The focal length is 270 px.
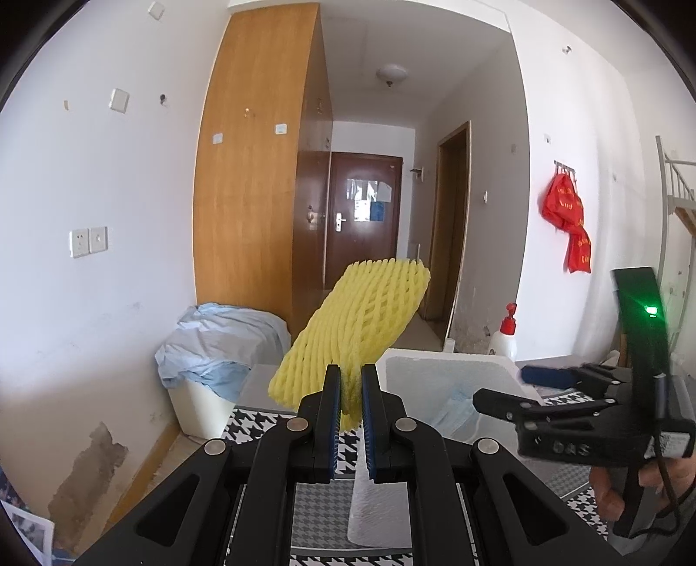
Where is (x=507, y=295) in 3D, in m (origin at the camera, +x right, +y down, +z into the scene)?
(0.957, -0.046, 1.431)

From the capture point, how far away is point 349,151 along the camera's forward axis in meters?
3.41

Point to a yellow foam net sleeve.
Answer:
[357,322]

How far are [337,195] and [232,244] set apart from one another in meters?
2.63

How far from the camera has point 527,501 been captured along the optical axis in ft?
0.14

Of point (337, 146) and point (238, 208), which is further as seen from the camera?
point (337, 146)

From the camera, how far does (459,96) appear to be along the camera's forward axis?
5.898ft

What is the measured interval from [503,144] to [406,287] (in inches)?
72.49

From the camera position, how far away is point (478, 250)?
1805mm

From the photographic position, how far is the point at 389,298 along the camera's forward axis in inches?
5.82

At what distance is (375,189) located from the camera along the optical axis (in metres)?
3.59

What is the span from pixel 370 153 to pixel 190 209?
117.93 inches

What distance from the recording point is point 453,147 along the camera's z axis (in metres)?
2.24

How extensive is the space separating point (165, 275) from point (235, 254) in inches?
15.91

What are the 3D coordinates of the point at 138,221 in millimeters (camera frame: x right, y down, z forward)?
(-863, -332, 800)

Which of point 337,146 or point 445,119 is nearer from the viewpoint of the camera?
point 445,119

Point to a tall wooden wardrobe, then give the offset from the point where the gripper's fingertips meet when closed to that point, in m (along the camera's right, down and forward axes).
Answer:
[257,166], offset (-0.476, -0.739, 1.059)

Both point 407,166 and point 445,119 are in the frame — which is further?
point 407,166

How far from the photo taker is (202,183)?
3.920ft
